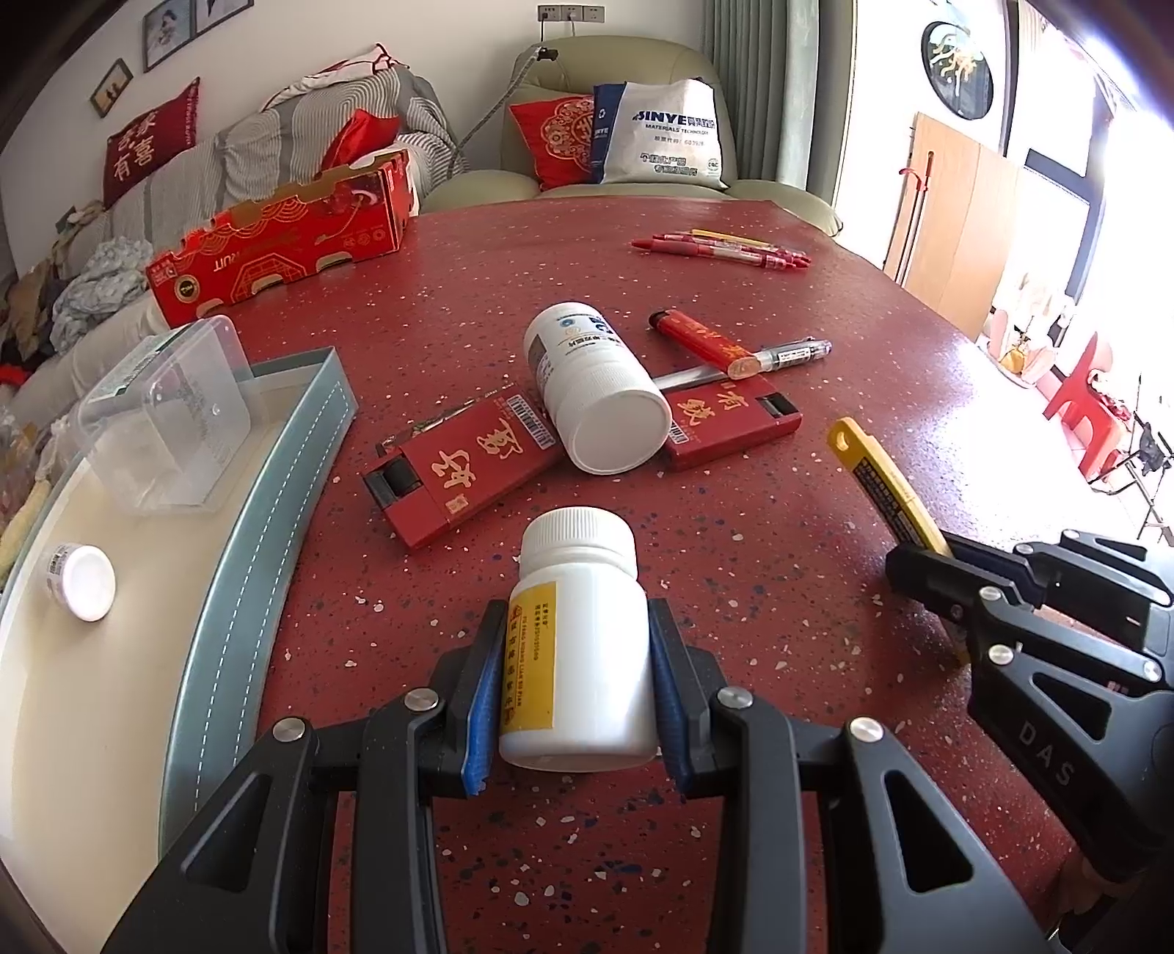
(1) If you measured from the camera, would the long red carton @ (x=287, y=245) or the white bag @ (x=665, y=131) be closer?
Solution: The long red carton.
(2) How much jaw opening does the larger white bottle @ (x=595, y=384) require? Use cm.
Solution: 3.6 cm.
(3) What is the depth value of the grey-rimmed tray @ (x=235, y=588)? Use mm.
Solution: 101 mm.
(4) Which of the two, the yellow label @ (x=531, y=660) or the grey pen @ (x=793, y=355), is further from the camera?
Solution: The grey pen.
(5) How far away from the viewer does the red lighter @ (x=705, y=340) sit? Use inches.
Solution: 7.8 in.
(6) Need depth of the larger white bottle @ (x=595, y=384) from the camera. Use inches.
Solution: 5.6 in.
